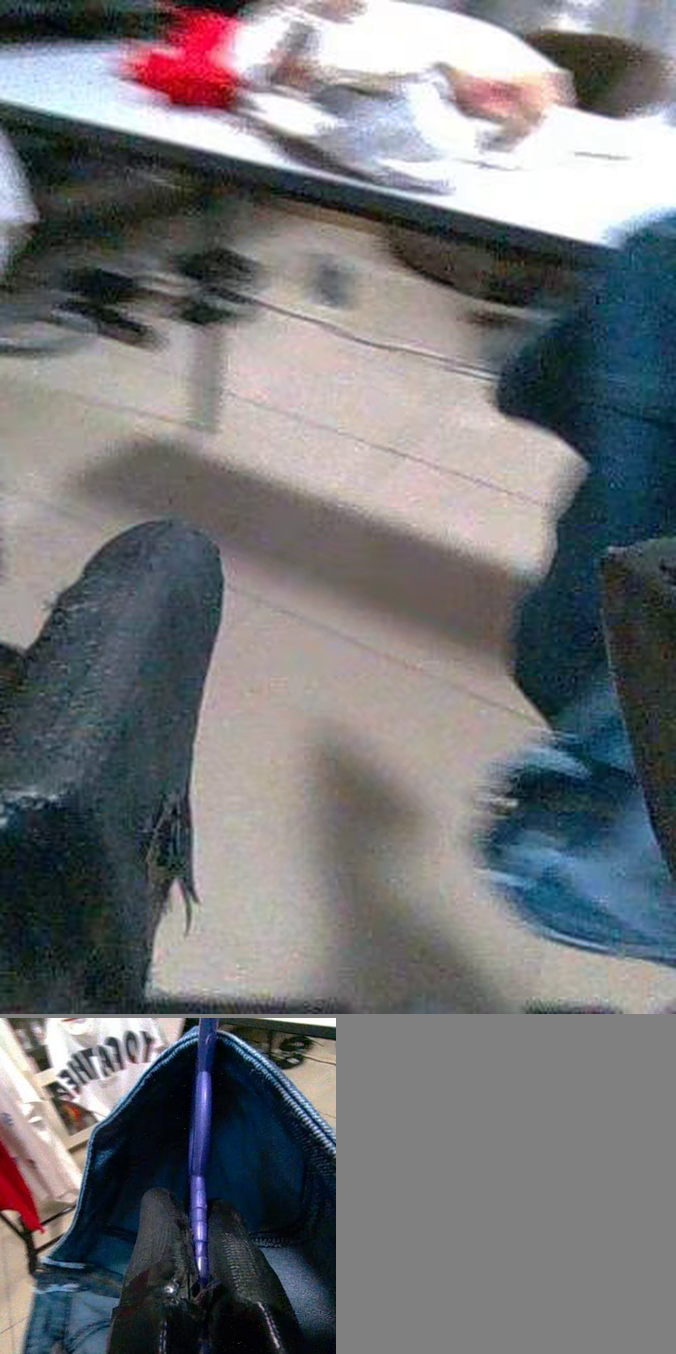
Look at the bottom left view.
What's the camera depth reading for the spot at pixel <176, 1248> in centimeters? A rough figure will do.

6 cm

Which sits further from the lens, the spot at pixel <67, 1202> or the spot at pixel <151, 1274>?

the spot at pixel <67, 1202>

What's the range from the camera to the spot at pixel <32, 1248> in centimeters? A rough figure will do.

110 cm

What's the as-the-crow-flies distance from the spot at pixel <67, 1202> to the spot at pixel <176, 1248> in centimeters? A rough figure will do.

104 cm

